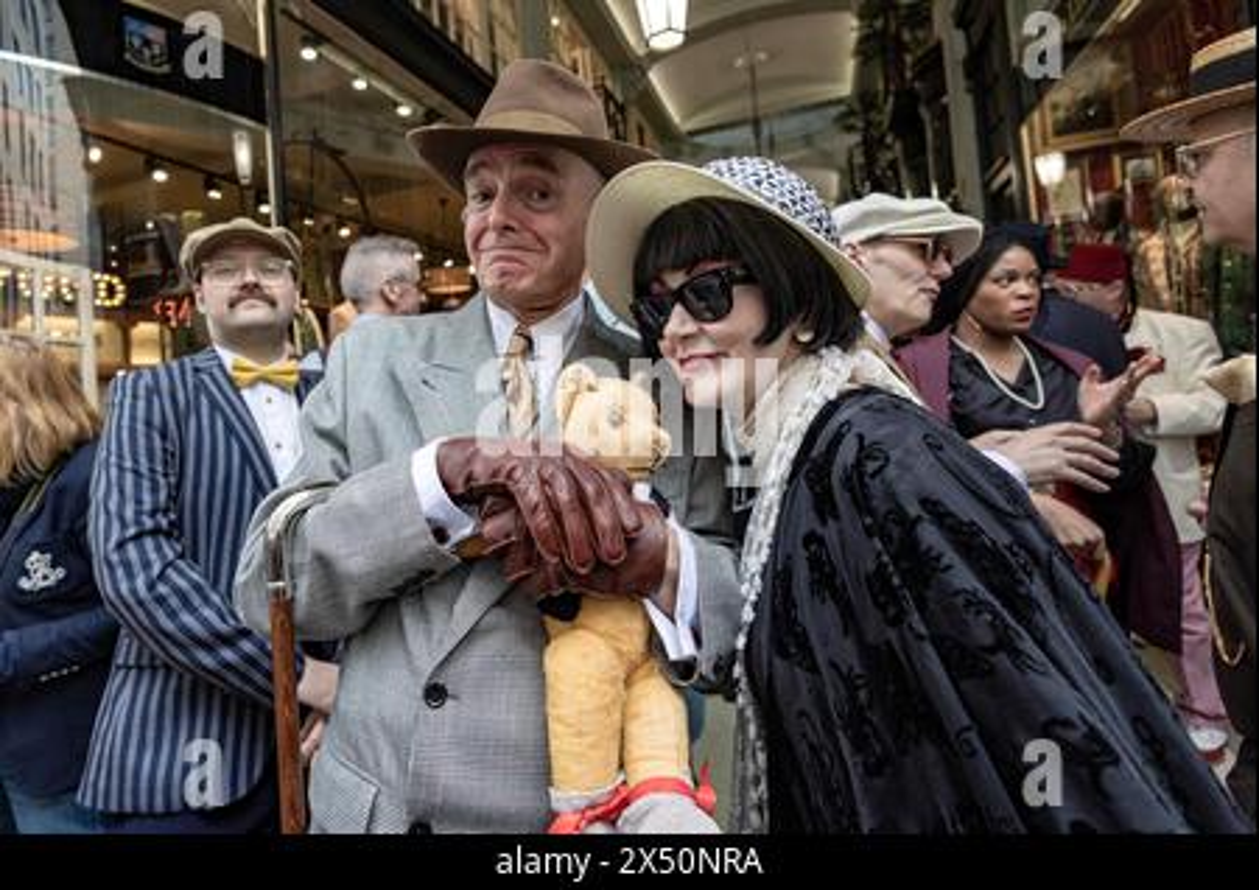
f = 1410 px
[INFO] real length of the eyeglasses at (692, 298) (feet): 0.5
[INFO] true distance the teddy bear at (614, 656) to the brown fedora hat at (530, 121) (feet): 2.3
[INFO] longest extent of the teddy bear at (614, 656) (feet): 1.6
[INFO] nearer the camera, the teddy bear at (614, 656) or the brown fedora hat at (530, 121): teddy bear
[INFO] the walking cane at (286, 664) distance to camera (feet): 5.2
